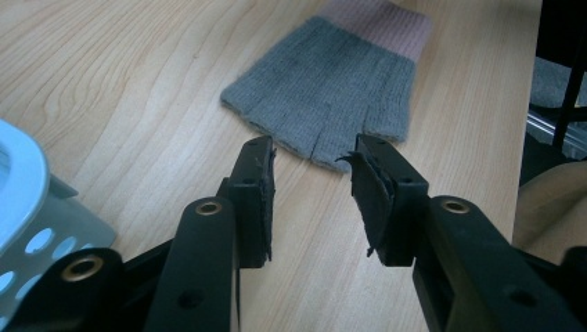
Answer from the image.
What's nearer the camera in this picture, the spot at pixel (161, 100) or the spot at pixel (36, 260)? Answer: the spot at pixel (36, 260)
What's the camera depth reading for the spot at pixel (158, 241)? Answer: 0.152 m
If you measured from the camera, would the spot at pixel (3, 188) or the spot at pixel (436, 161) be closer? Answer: the spot at pixel (3, 188)
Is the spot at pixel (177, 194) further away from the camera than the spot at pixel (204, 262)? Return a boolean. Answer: true
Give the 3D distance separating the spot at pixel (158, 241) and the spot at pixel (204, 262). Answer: 0.107 m
